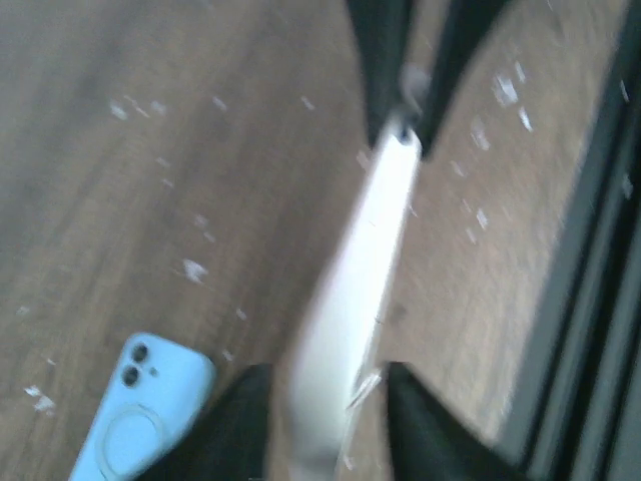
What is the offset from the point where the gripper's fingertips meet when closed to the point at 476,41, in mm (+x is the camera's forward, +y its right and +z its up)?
(5, 39, 87)

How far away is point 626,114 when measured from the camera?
0.300 metres

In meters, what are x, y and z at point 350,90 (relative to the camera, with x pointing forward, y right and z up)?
(0.348, 0.023, 0.136)

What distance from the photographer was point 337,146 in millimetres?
335

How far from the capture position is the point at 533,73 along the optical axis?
1.044ft

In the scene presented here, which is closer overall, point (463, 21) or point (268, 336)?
point (463, 21)

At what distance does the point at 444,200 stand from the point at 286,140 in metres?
0.145

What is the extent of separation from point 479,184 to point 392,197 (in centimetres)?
21.8

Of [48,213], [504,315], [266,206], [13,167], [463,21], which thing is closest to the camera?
[463,21]

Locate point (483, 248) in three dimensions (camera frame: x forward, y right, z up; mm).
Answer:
(288, 117, -3)

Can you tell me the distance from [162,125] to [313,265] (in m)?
0.210

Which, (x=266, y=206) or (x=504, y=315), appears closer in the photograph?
(x=504, y=315)

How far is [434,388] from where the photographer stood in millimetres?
270

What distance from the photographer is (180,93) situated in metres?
0.385

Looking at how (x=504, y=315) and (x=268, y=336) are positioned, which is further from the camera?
(x=268, y=336)

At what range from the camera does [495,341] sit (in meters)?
0.269

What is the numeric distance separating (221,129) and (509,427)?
0.332m

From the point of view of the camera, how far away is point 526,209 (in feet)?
0.951

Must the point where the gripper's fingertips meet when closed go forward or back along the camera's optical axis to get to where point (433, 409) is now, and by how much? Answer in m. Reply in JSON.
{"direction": "back", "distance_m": 0.021}

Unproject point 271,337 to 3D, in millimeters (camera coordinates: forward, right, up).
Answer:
(300, -40, -71)

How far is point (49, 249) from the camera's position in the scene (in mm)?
364

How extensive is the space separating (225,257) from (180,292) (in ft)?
0.156

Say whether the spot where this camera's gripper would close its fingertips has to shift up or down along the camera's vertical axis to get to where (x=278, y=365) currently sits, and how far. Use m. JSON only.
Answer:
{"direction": "down", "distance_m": 0.056}

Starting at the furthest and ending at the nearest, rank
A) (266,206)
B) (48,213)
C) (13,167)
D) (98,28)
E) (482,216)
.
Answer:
1. (98,28)
2. (13,167)
3. (48,213)
4. (266,206)
5. (482,216)

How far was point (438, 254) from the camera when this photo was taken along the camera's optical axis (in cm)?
29.4

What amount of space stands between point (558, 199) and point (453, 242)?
0.083 metres

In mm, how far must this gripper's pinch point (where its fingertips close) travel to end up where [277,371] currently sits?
208
